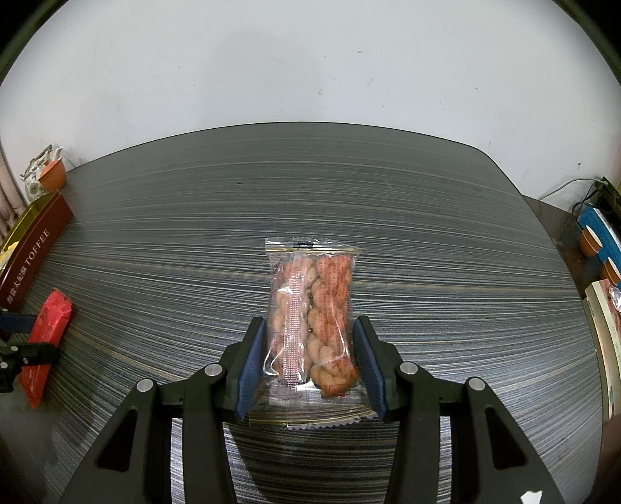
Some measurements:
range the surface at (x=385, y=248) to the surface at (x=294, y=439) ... 0.16 m.
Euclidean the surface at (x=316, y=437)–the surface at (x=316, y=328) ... 0.07 m.
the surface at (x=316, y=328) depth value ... 0.11 m.
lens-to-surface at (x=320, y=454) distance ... 0.11 m.
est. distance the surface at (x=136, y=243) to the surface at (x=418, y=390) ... 0.26 m.
